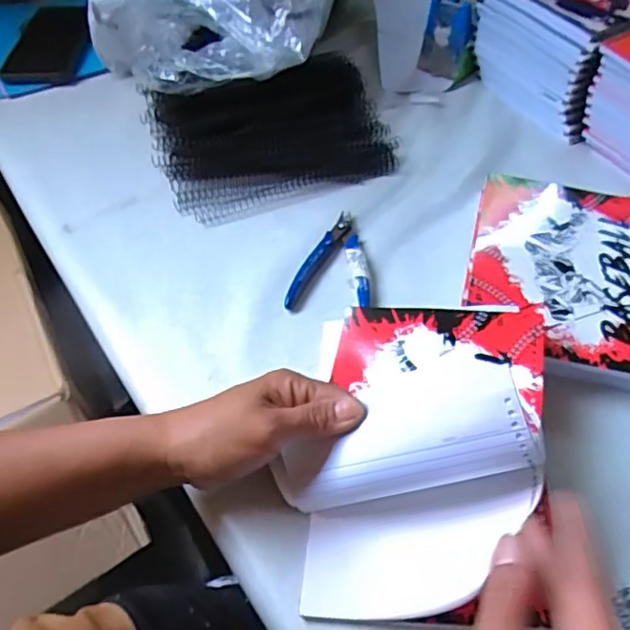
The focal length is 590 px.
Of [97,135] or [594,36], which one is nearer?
[594,36]

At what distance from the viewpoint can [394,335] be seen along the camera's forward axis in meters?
0.428

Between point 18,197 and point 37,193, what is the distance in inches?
0.80

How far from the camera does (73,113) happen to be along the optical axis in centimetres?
66.9

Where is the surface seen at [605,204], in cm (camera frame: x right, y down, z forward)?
(26.0, -9.9, 49.9)

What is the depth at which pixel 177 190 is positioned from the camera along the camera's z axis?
56.9cm

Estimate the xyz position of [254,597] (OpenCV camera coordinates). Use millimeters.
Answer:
(-35, 168, 361)

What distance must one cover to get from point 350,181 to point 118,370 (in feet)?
0.907

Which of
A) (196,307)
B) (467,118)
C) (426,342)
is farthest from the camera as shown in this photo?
(467,118)

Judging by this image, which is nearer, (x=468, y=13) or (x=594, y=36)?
(x=594, y=36)

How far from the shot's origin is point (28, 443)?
14.02 inches

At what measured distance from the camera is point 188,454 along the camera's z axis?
33.5cm

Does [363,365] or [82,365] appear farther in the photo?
[82,365]

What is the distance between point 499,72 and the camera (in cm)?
62.8

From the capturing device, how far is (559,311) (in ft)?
1.420

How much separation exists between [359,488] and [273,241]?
0.262 m

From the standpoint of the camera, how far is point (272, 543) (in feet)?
1.224

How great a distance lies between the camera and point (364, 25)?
765 millimetres

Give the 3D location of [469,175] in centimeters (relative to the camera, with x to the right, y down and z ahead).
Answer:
(16.1, -14.5, 58.9)

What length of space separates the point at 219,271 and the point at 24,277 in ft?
0.912

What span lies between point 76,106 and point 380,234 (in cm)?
39.0

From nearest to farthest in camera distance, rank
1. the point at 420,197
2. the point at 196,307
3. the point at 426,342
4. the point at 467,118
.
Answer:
the point at 426,342 < the point at 196,307 < the point at 420,197 < the point at 467,118

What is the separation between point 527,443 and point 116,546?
0.443 meters
